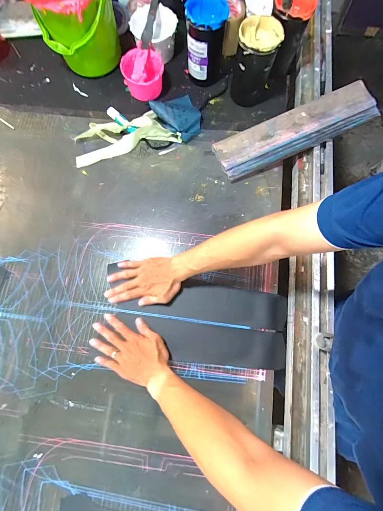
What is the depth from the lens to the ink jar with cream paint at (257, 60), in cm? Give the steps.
Edges: (264, 15), (250, 106)
Physical size across the line of sight ≈ 23.6 cm
Size in pixels = √((264 − 250)² + (106 − 15)²) = 92 px
Focal length ≈ 240 px
Depth = focal length × physical size ÷ size in pixels = 240 × 23.6 ÷ 92 = 61.6 cm
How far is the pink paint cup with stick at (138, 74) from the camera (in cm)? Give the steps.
Edges: (140, 47), (141, 101)
Physical size across the line of sight ≈ 15.3 cm
Size in pixels = √((141 − 140)² + (101 − 47)²) = 54 px
Depth = focal length × physical size ÷ size in pixels = 240 × 15.3 ÷ 54 = 68.0 cm
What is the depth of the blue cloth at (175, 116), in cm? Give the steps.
Edges: (155, 100), (187, 142)
Physical size across the line of sight ≈ 14.6 cm
Size in pixels = √((187 − 155)² + (142 − 100)²) = 53 px
Depth = focal length × physical size ÷ size in pixels = 240 × 14.6 ÷ 53 = 66.1 cm
